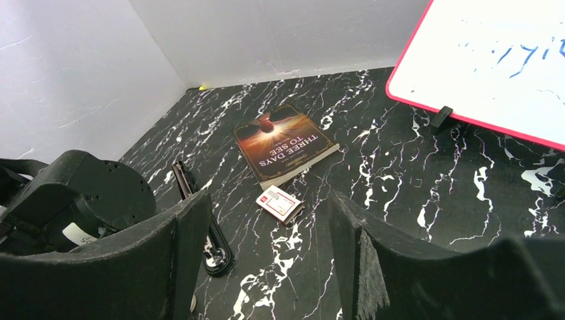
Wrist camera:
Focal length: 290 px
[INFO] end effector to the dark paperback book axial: 0.29 metres
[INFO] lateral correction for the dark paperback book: Right
